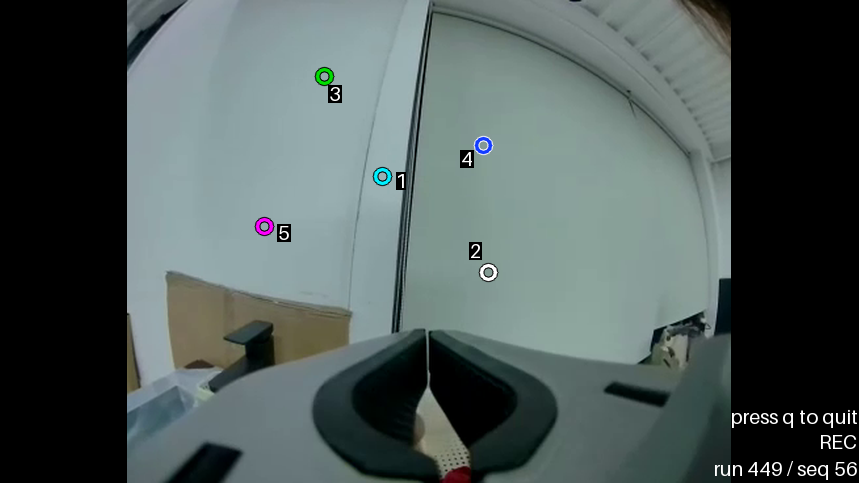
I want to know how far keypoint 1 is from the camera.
17.2 in.
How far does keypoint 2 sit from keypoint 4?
19.9 in.
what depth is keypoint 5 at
15.7 in.
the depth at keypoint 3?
18.3 in.
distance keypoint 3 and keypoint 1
16.9 in.
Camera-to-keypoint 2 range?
27.0 in.
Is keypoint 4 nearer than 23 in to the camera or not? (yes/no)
No.
